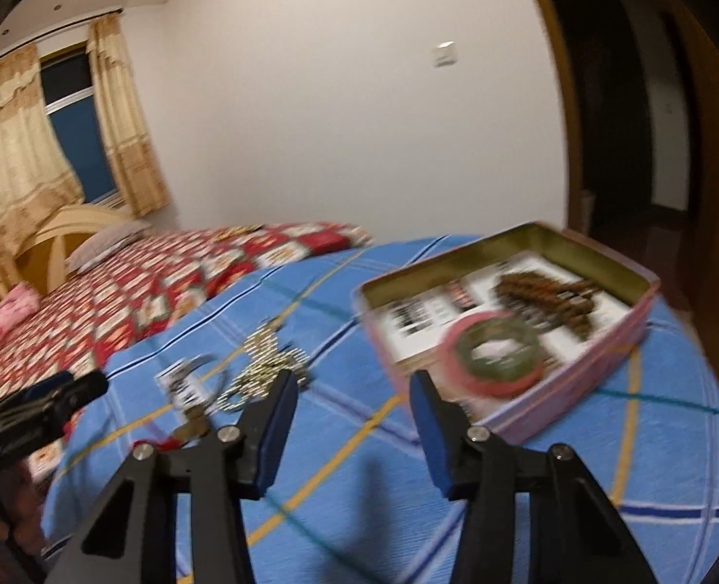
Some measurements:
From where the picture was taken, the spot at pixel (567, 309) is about 0.18 m away.
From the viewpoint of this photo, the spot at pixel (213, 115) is 1.68 m away.
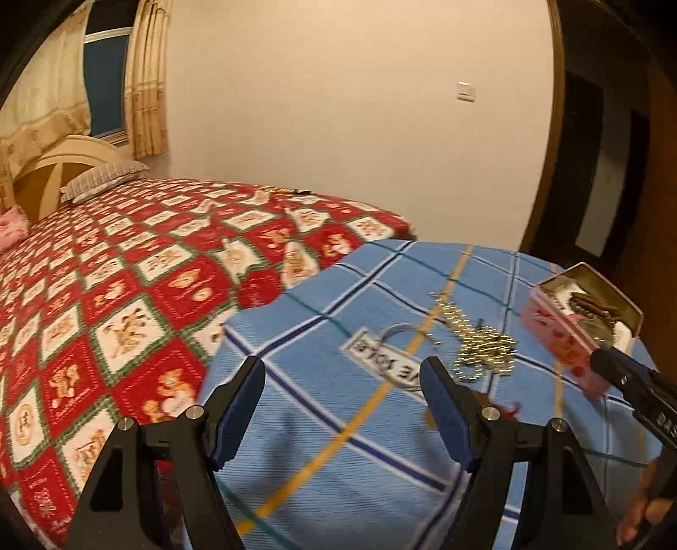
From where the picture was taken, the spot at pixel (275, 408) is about 0.15 m away.
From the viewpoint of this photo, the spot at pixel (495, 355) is 0.21 m away.
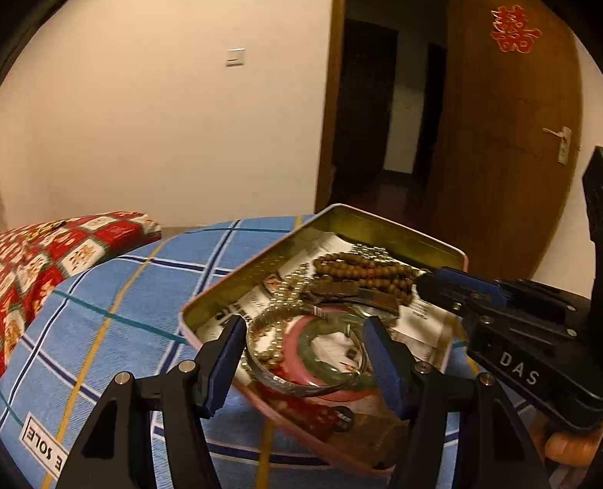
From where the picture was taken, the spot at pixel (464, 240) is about 1.09 m away.
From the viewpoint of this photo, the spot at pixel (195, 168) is 1.13 m away.
